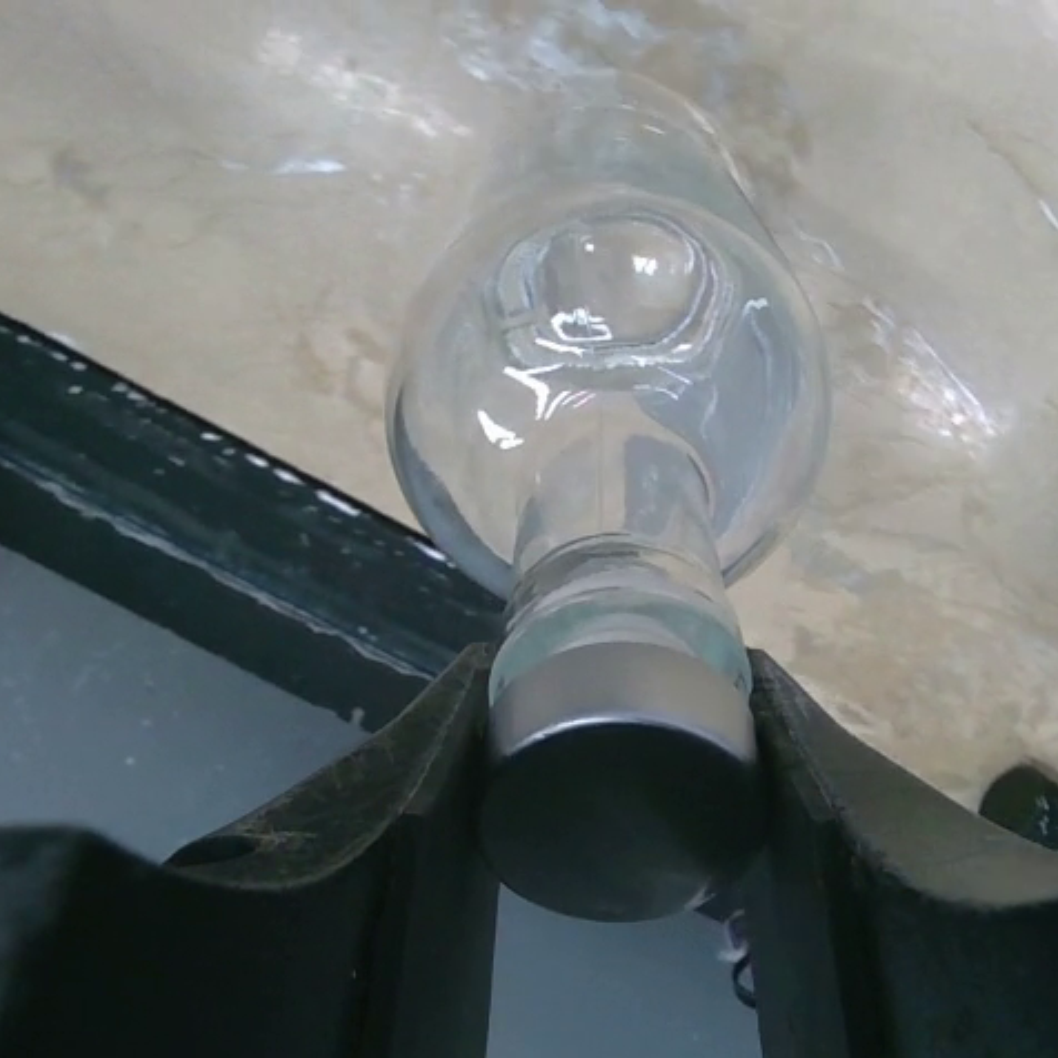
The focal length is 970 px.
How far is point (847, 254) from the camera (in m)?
0.319
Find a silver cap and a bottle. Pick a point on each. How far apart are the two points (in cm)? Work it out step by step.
Silver cap: at (623, 794), depth ≈ 10.8 cm
Bottle: at (610, 387), depth ≈ 17.0 cm
Gap across the image ≈ 5.6 cm
Depth gap = 17.0 - 10.8 = 6.2 cm
Straight-line distance = sqrt(gap across the image^2 + depth gap^2) = sqrt(5.6^2 + 6.2^2) = 8.4 cm
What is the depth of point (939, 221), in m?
0.309
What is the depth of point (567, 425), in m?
0.170
